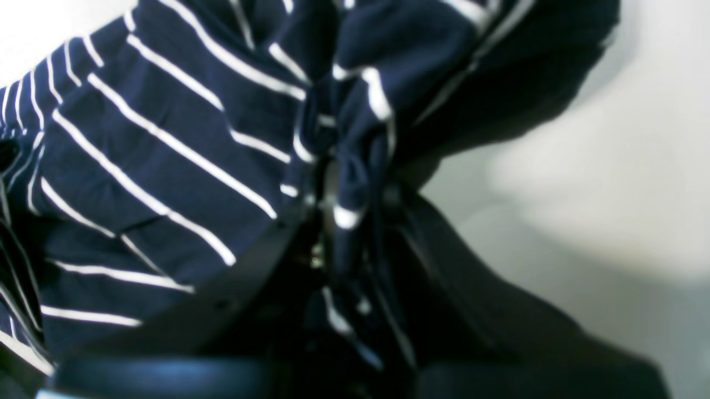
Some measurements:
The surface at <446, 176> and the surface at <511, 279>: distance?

4.4cm

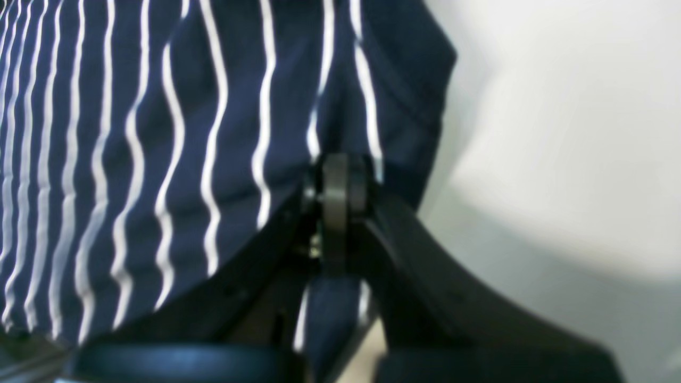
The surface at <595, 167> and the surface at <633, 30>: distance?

4.4cm

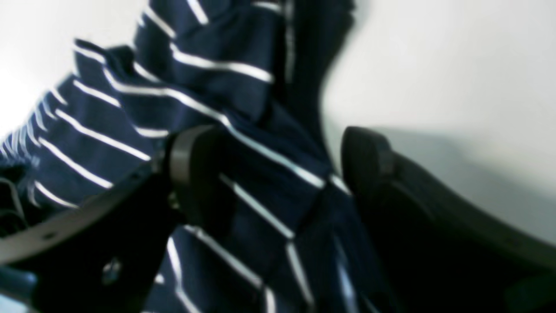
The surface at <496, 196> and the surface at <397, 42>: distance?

7.8cm

